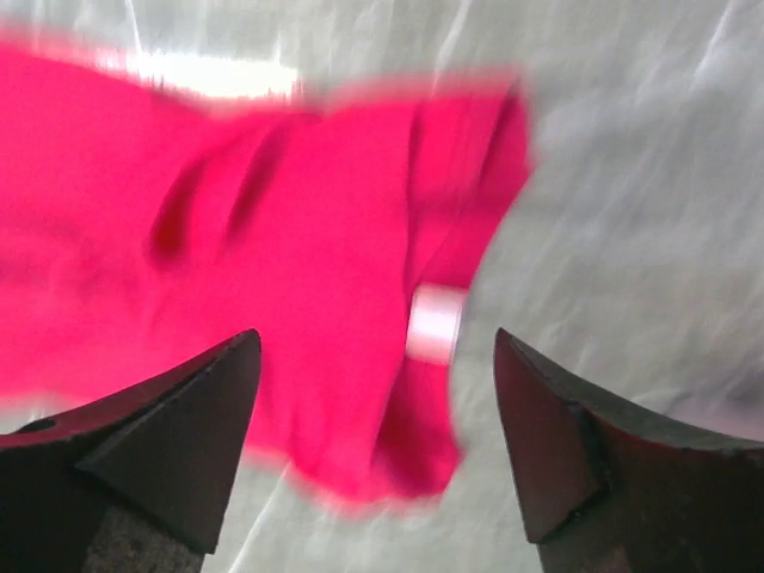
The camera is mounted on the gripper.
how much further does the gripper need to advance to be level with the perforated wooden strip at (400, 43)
I don't see the perforated wooden strip anywhere in the frame.

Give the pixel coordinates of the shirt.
(239, 251)

